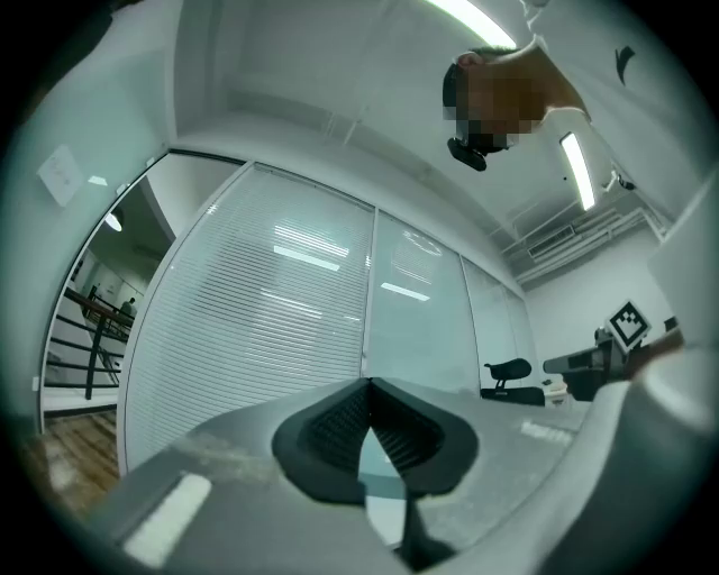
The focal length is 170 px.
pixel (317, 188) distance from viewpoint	114 cm.
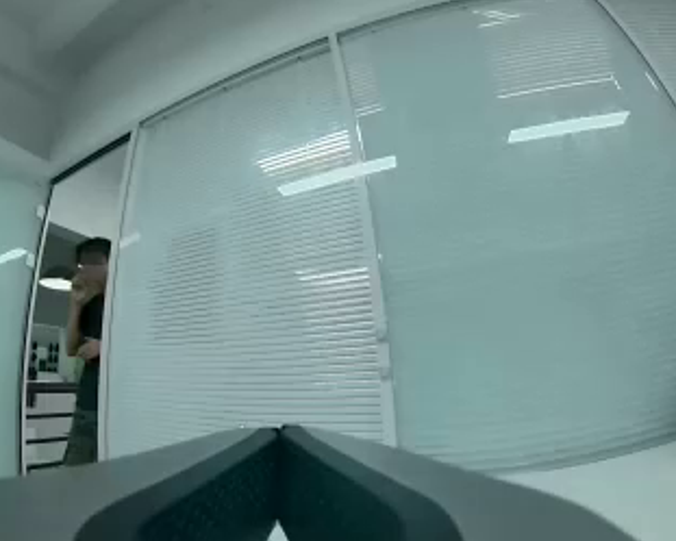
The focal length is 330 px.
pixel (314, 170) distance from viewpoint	103 cm.
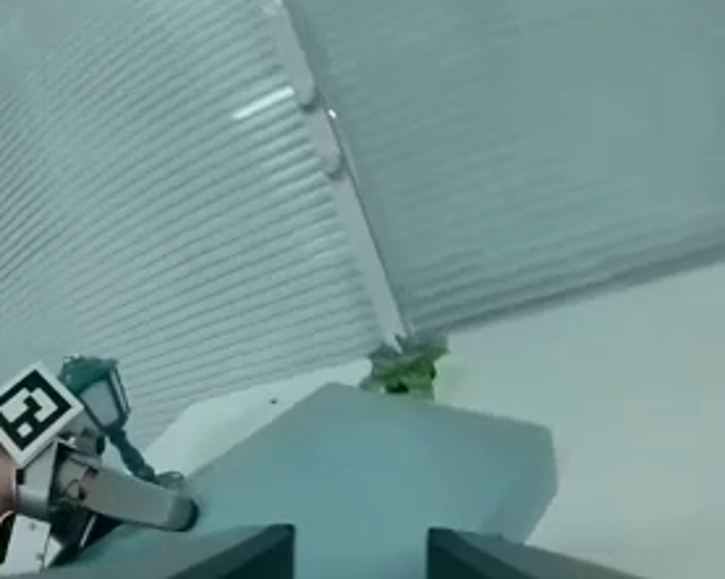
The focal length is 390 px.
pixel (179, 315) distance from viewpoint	64 cm.
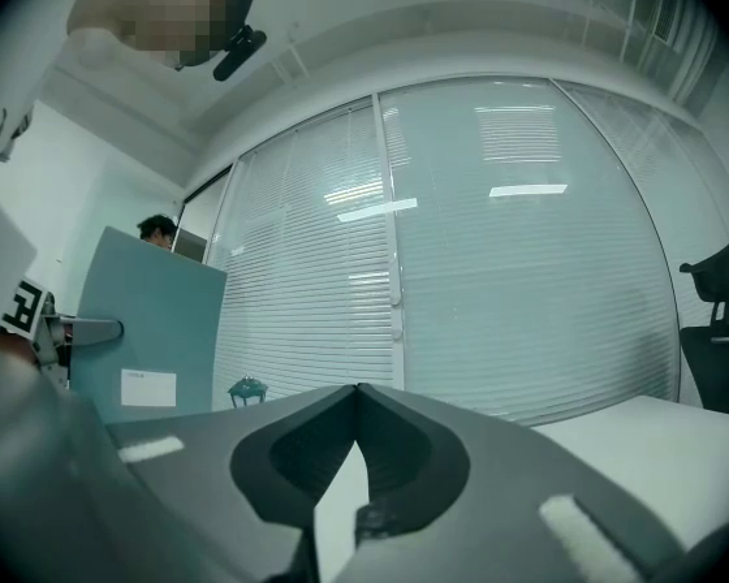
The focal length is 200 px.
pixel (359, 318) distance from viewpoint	60 cm.
